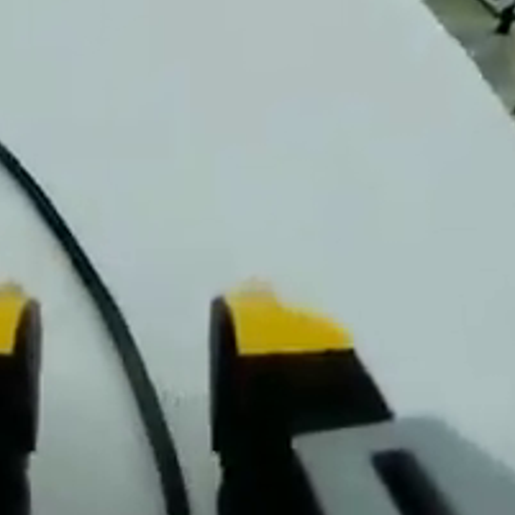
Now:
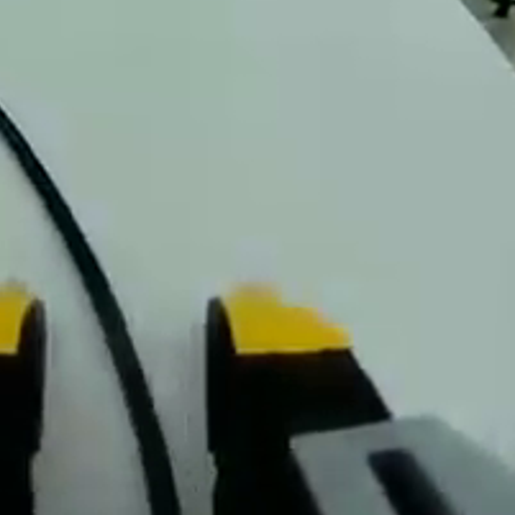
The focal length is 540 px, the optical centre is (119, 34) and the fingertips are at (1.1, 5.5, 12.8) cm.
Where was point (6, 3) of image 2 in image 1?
[18, 57]
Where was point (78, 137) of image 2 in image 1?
[91, 176]
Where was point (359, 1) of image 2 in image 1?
[353, 40]
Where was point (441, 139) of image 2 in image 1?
[428, 172]
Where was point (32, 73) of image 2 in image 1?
[45, 125]
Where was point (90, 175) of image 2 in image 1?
[101, 217]
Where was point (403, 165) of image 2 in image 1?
[390, 198]
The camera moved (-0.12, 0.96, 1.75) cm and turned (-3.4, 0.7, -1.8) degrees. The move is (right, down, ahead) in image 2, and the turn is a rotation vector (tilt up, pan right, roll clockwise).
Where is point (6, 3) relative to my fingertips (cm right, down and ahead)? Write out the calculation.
Same point in image 1: (18, 57)
Lens distortion: small
Corrected for the turn = (18, 57) rotated by (3.4, -0.7, 1.8) degrees = (11, 22)
Shift in y = 22 − 3 = 19 px
Pixels from centre = 22 − 34 = -12 px
Depth = (focal length × move down − pixels from centre × move ahead) ÷ shift = (540 × 0.96 − (-12) × 1.75) ÷ 19 = (518.4 − (-21)) ÷ 19 = 539.4 ÷ 19 = 28.4 cm
Right of the camera = (x − centre x) × depth ÷ focal length = (6 − 119) × 28.4 ÷ 540 = -5.9 cm
Down from the camera = (y − centre y) × depth ÷ focal length = (3 − 34) × 28.4 ÷ 540 = -1.6 cm
From the fingertips = (right, down, depth) − fingertips = (-5.9, -1.6, 28.4) − (1.1, 5.5, 12.8) = (-7.0, -7.1, 15.6) cm
Would closing now pinch that exact spot? no
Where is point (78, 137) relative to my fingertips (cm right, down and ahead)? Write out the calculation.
Same point in image 1: (91, 176)
Lens distortion: too large to triangulate
Depth ≈ 18.5 cm
Right of the camera = (x − centre x) × depth ÷ focal length = (78 − 119) × 18.5 ÷ 540 = -1.4 cm
Down from the camera = (y − centre y) × depth ÷ focal length = (137 − 34) × 18.5 ÷ 540 = 3.5 cm
From the fingertips = (right, down, depth) − fingertips = (-1.4, 3.5, 18.5) − (1.1, 5.5, 12.8) = (-2.5, -2.0, 5.7) cm
Would closing now pinch that exact spot? no
